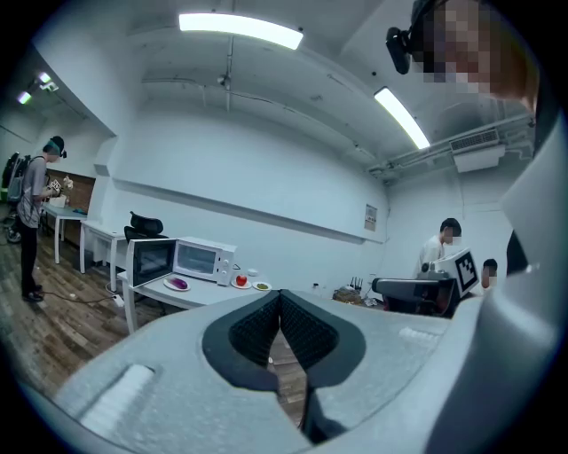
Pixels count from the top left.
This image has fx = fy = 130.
### Tell me the distance from the viewpoint to the point seen at (x=178, y=284). No need to be exact.
0.6m

### What is the distance between the point seen at (x=178, y=284) and the point at (x=347, y=144), measured point to point? No need to be exact.
3.2m

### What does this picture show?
A fisheye view past a gripper's dark jaws shows a white-walled room with a microwave and plates of food on a white table, and several people around the room.

### Between the point at (x=347, y=144) and the point at (x=163, y=266), which is at greater depth?
the point at (x=347, y=144)

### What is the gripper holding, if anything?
Nothing

### From this vantage point, how far off is the point at (x=218, y=136)? No need to be exact.
1.8m

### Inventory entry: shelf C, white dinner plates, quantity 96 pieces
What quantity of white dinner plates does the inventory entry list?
The entry lists 96 pieces.

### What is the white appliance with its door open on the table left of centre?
A microwave

